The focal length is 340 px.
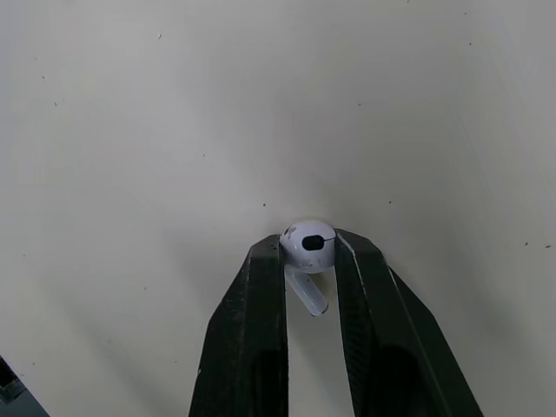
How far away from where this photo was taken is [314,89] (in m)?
0.093

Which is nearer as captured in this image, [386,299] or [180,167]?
[386,299]

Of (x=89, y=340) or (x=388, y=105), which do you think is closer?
(x=388, y=105)

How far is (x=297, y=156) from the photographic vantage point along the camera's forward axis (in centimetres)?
9.9

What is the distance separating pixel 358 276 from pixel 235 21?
0.241ft

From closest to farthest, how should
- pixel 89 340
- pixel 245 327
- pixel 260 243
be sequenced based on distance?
1. pixel 245 327
2. pixel 260 243
3. pixel 89 340

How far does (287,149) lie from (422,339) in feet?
0.196

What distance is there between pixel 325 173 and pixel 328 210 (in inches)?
0.45

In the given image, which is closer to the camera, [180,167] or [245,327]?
[245,327]

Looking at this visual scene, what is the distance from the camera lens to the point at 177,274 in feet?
0.376

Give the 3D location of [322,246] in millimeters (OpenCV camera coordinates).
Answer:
(12, 10, 90)

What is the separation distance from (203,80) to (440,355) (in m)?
0.088

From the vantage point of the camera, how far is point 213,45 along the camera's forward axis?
0.308ft

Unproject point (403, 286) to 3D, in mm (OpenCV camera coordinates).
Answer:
(27, 16, 71)

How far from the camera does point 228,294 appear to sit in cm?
7.3

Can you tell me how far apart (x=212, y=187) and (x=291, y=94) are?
0.036 meters

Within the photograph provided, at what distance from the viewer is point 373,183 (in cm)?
9.7

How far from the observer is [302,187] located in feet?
0.332

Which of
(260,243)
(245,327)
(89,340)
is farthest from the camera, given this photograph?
(89,340)

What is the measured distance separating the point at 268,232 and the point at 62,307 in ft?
0.286

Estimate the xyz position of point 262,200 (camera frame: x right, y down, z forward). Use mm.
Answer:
(-4, -3, 104)

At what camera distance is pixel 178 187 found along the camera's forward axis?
0.107 meters

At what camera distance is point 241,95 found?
96 mm
